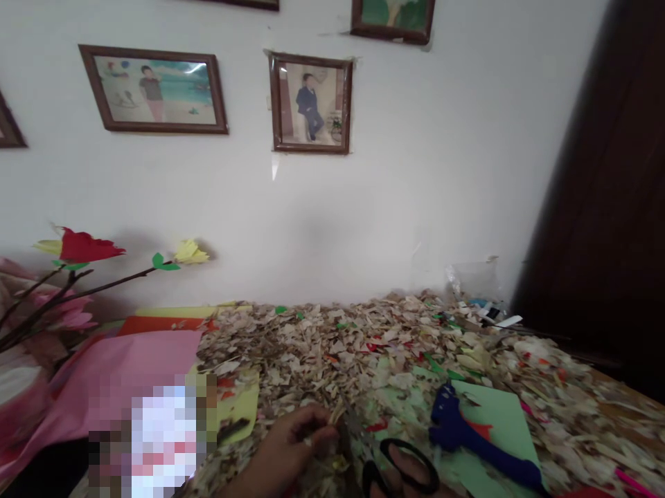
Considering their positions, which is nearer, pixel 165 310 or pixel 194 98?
pixel 194 98

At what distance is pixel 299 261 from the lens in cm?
53.9

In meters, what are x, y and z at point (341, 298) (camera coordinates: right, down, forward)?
(0.024, 0.175, 0.594)

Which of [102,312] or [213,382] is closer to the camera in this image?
[213,382]

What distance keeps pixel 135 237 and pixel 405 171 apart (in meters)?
0.615

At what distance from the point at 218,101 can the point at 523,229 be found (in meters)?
0.823

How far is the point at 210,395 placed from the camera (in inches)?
11.99

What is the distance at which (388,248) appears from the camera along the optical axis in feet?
1.875

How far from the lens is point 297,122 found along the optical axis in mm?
415

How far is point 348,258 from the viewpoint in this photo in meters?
0.558

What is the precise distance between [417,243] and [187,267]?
0.567 m

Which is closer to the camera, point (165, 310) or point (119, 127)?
point (119, 127)

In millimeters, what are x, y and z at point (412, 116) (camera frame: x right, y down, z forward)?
(166, -365, 465)

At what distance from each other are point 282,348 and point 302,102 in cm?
65.2

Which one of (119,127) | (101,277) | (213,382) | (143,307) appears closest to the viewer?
(213,382)

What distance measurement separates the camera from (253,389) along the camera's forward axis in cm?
35.6

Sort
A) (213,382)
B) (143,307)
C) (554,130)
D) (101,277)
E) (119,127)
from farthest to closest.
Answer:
(554,130), (143,307), (101,277), (119,127), (213,382)

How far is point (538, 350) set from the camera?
1.521 feet

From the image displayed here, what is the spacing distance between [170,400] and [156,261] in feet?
1.048

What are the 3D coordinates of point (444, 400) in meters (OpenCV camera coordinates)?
(0.164, 0.296, 0.334)

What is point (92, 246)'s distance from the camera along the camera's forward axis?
0.313 meters

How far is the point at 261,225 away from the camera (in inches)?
19.29

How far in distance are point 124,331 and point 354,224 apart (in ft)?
1.988
